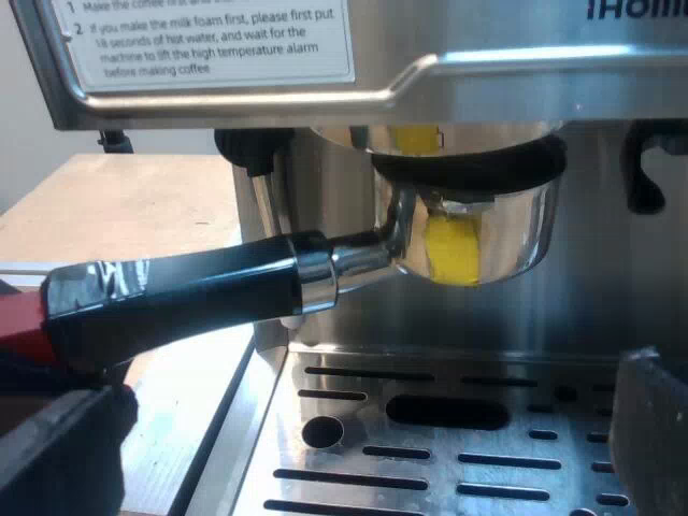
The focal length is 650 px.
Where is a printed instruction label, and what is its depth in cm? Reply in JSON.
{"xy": [204, 38], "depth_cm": 15.3}
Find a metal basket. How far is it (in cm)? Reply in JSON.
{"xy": [484, 237], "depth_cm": 20.4}
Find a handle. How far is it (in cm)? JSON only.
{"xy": [172, 301], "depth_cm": 19.3}
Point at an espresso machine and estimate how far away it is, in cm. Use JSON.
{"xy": [516, 75], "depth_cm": 14.6}
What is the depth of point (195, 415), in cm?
32.4
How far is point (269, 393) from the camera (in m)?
0.33
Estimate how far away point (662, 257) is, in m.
0.29
